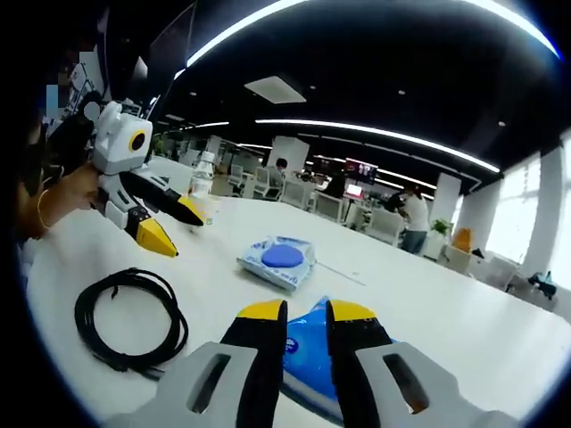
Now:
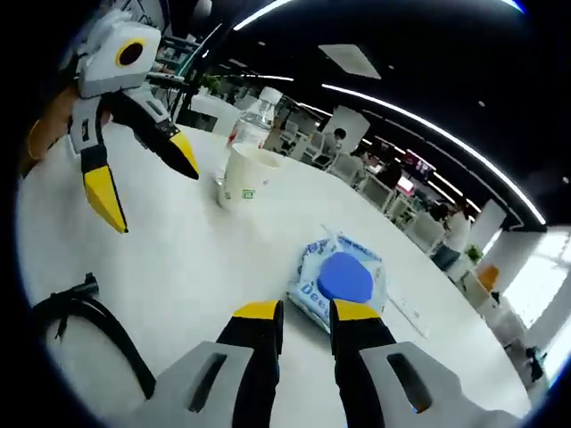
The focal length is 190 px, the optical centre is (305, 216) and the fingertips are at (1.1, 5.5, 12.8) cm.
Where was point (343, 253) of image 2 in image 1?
[279, 245]
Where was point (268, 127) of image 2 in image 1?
[211, 176]
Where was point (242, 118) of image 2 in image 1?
[193, 175]
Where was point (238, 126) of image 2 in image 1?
[192, 181]
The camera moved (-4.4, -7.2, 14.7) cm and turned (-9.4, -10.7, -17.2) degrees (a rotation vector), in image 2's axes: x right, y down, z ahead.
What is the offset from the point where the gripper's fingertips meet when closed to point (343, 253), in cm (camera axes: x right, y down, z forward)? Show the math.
In image 1: (279, 245)
Lens distortion: small
Without the rotation = (279, 245) rotated by (9.4, 10.7, 17.2) degrees = (312, 210)
Shift in y = 210 - 253 = -43 px
Pixels from centre = 210 - 216 = -6 px
Depth = (focal length × move down - pixels from centre × move ahead) / shift = (190 × (-7.2) - (-6) × 14.7) / (-43) = (-1368 - (-88.2)) / (-43) = -1279.8 / (-43) = 29.8 cm
Right of the camera ≈ 6.1 cm
Down from the camera ≈ 5.9 cm
Offset = (right, down, depth) - fingertips = (6.1, 5.9, 29.8) - (1.1, 5.5, 12.8) = (5.0, 0.4, 17.0) cm
If I closed now, would that point be between the fingertips? no
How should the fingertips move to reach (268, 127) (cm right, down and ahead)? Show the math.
In image 1: (211, 176)
Lens distortion: small
Without the rotation = (211, 176) rotated by (9.4, 10.7, 17.2) degrees = (267, 125)
Shift in y = 125 - 127 = -2 px, too small to triangulate
Depth by eye ≈ 27.1 cm
Right of the camera ≈ -5.7 cm
Down from the camera ≈ -14.2 cm
Offset = (right, down, depth) - fingertips = (-5.7, -14.2, 27.1) - (1.1, 5.5, 12.8) = (-6.8, -19.7, 14.3) cm
If I closed now, would that point be between the fingertips? no
